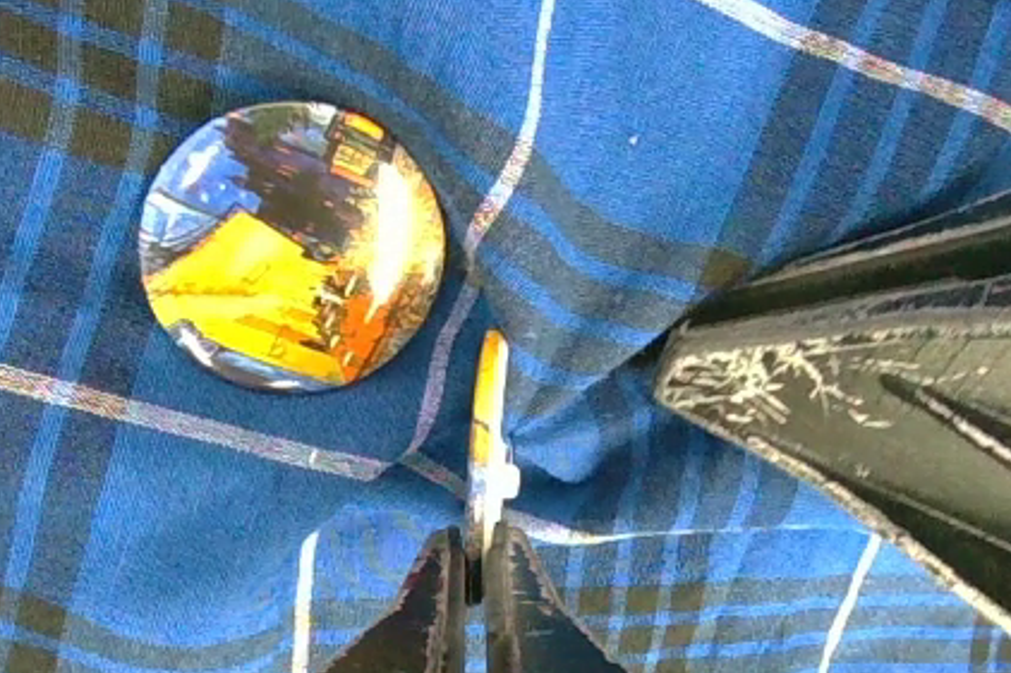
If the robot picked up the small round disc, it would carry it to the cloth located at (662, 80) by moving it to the right in the frame.
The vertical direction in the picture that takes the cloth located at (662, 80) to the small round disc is down.
